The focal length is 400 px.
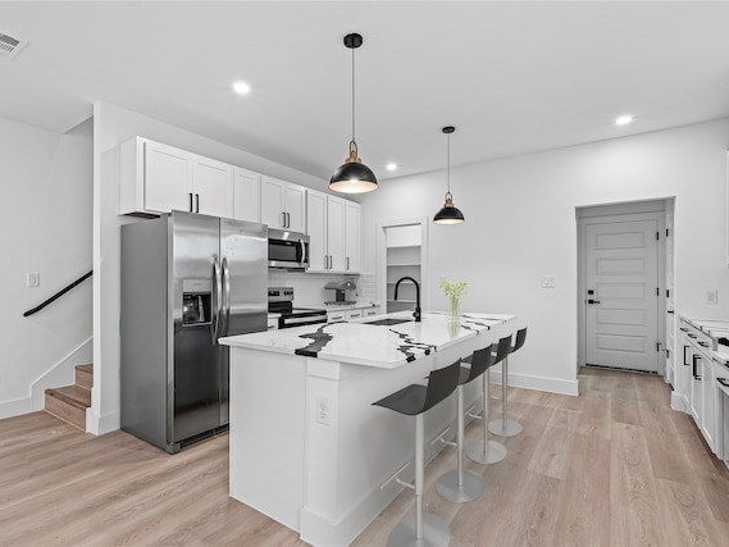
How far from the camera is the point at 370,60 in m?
2.77

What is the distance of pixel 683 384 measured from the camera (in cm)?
398

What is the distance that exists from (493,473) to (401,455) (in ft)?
2.28

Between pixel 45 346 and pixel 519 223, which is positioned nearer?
pixel 45 346

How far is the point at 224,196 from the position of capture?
3.97 meters

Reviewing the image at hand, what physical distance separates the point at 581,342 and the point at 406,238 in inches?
119

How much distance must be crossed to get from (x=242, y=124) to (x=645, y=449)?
4413 millimetres

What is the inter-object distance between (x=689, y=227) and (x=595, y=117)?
1452 mm

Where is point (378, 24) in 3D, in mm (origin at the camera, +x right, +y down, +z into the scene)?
(80, -1484, 2389)

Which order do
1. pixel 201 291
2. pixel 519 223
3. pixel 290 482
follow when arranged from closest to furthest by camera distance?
pixel 290 482 < pixel 201 291 < pixel 519 223

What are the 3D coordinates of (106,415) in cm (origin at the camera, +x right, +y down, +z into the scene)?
(-218, 120, 330)

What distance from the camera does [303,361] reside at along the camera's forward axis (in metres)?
2.06

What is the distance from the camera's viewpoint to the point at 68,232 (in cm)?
413

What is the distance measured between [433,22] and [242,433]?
267 cm

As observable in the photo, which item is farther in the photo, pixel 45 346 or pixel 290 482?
pixel 45 346

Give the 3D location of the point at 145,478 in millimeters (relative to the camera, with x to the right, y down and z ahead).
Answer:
(-1432, 1336, 2557)

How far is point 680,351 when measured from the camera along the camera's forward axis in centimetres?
407

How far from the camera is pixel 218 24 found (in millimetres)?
2363

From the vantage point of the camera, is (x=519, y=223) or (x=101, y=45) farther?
(x=519, y=223)

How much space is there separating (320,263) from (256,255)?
1.70 meters

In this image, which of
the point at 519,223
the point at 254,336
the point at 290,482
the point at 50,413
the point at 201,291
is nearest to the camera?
the point at 290,482

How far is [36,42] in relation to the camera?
2.50 meters

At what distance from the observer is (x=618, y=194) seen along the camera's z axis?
14.4 feet
